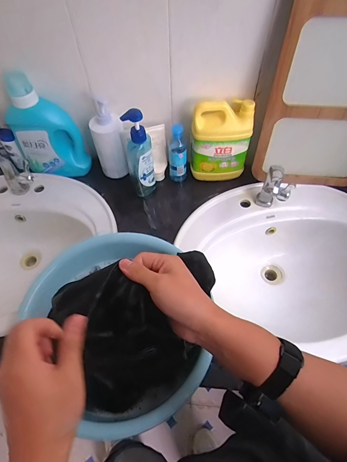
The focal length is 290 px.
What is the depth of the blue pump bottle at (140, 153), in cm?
71.3
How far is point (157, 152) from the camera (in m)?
0.761
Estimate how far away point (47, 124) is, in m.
0.695
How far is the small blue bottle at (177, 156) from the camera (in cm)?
77.3
